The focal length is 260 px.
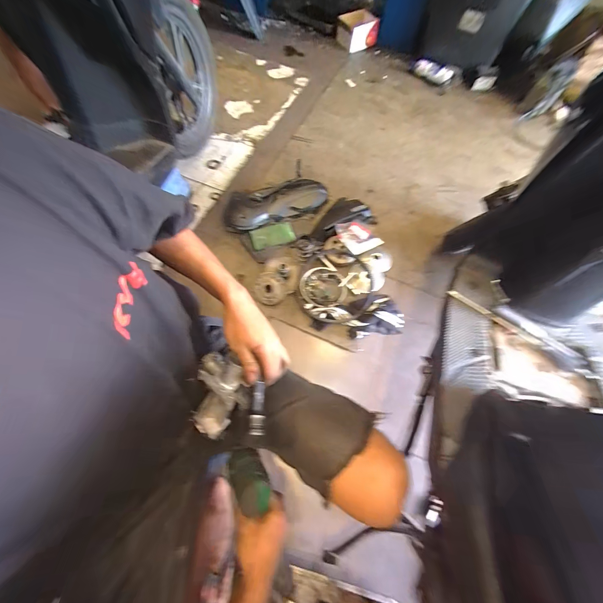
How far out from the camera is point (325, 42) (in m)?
1.712

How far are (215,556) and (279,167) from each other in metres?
1.331

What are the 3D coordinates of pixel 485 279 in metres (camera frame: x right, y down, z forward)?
(0.458, -0.055, 0.645)

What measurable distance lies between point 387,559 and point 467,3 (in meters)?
2.102

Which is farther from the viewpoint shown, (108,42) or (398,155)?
(398,155)

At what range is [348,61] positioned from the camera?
58.07 inches

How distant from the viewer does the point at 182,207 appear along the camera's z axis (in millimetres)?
357

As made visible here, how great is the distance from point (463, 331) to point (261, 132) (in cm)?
129.6

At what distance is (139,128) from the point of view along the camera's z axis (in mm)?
828

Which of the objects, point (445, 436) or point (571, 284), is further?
point (571, 284)

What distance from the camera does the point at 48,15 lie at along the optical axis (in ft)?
2.040

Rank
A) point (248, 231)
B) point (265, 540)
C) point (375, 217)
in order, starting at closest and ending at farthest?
point (265, 540) < point (248, 231) < point (375, 217)

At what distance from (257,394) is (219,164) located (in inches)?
49.06

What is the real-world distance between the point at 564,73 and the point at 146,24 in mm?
1817

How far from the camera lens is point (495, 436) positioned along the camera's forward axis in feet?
1.268

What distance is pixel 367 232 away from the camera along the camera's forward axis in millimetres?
1015

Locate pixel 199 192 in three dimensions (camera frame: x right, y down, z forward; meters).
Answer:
(-0.450, -0.485, 1.151)

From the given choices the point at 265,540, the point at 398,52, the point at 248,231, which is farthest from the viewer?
the point at 398,52

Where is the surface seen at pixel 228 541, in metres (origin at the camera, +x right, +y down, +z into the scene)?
(-0.169, 0.558, 0.608)

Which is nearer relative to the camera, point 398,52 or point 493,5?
point 493,5

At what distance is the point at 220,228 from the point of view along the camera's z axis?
3.382 ft

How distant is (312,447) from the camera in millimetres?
377

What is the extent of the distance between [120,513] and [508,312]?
80.9cm
